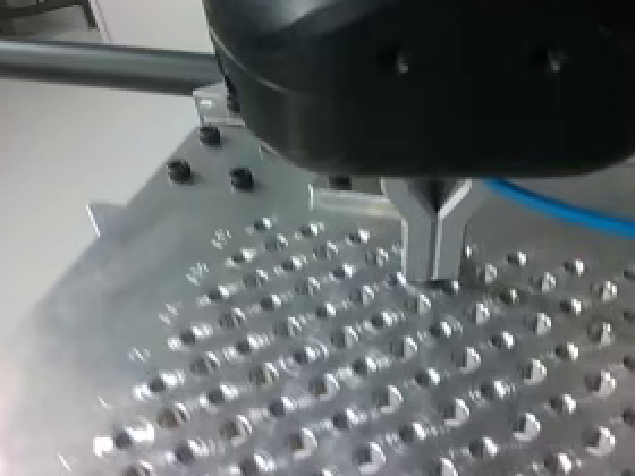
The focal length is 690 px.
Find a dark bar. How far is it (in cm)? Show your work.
Location: (153, 71)
Edges: (54, 81), (57, 43)
Apparent span = √((57 - 54)² + (81 - 43)²) = 38 px
True span ≈ 2.6 cm
Depth = focal length × true span / apparent span = 690 × 2.6 / 38 = 47.2 cm
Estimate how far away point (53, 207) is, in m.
1.45
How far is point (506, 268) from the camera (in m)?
0.25
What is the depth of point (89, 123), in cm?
169.5
